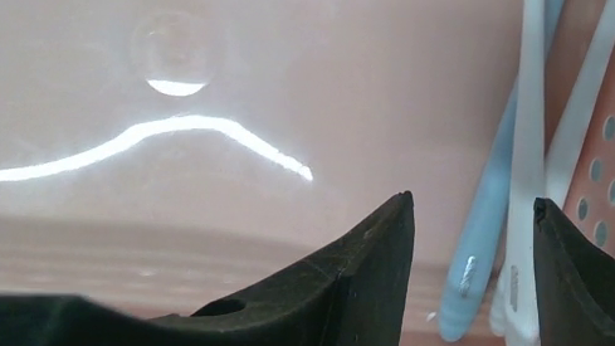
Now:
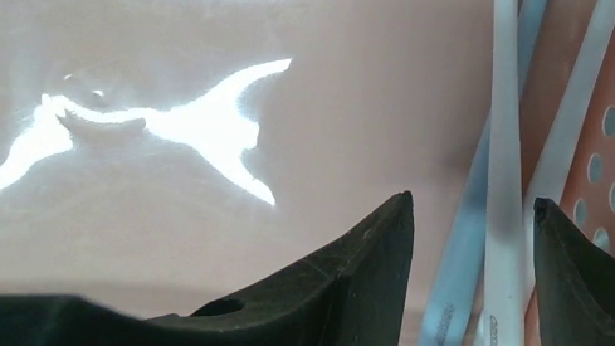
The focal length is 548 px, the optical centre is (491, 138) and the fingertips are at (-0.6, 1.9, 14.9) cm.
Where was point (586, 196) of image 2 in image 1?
[602, 154]
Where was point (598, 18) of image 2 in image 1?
out of view
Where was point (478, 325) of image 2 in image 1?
[498, 282]
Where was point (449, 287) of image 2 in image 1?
[474, 241]
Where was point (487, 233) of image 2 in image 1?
[511, 190]
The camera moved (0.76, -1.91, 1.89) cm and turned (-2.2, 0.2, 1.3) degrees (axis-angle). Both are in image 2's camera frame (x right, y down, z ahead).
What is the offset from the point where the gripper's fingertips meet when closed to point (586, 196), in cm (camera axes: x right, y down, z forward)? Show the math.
Same point in image 1: (602, 154)
Lens distortion: small
Without the rotation = (602, 154) rotated by (2.2, -0.2, -1.3) degrees = (600, 130)
Shift in y = 130 - 196 = -66 px
Pixels from centre = 130 - 138 = -8 px
Depth = (focal length · move down - pixels from centre · move ahead) / shift = (548 · (-1.91) - (-8) · 1.89) / (-66) = (-1046.68 - (-15.12)) / (-66) = -1031.56 / (-66) = 15.6 cm
Right of the camera = (x - centre x) · depth / focal length = (586 - 491) · 15.6 / 548 = 2.7 cm
Down from the camera = (y - centre y) · depth / focal length = (196 - 138) · 15.6 / 548 = 1.7 cm
Offset = (right, down, depth) - fingertips = (2.7, 1.7, 15.6) - (-0.6, 1.9, 14.9) = (3.3, -0.2, 0.7) cm
Is that point where the fingertips would close? maybe
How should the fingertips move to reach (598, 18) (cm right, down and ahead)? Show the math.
Same point in image 1: out of view, so can't triangulate
Depth by eye ≈ 14.1 cm
Right of the camera = (x - centre x) · depth / focal length = (598 - 491) · 14.1 / 548 = 2.8 cm
Down from the camera = (y - centre y) · depth / focal length = (18 - 138) · 14.1 / 548 = -3.1 cm
Offset = (right, down, depth) - fingertips = (2.8, -3.1, 14.1) - (-0.6, 1.9, 14.9) = (3.4, -5.0, -0.8) cm
Is that point where the fingertips would close? no
